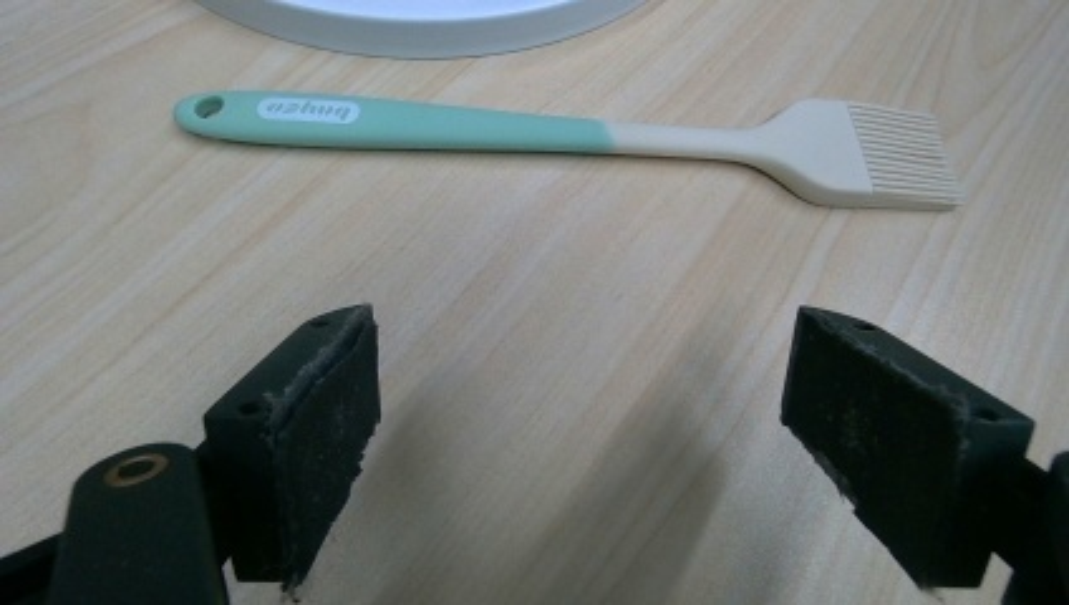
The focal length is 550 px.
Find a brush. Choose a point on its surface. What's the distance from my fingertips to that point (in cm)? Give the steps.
Where the fingertips would meet: at (581, 339), depth ≈ 11.4 cm
Brush: at (855, 157), depth ≈ 14.3 cm
Forward = object depth − fingertip depth = 14.3 − 11.4 = 2.9 cm
Right of the fingertips ≈ 7.5 cm
Down from the fingertips ≈ -4.6 cm
Distance = √(forward² + right² + down²) = √(2.9² + 7.5² + (-4.6)²) = 9.3 cm
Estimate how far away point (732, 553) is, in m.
0.108
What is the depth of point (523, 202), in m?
0.138
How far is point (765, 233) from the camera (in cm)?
14.0
